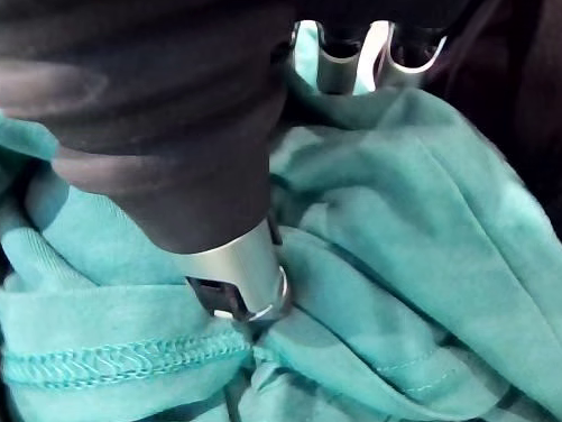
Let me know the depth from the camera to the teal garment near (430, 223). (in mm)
84
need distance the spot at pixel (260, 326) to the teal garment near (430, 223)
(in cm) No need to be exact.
5
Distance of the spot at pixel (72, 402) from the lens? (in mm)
86
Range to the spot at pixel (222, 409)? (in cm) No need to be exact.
9
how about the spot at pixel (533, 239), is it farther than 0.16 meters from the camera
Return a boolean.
false
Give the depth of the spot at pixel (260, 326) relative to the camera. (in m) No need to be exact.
0.09
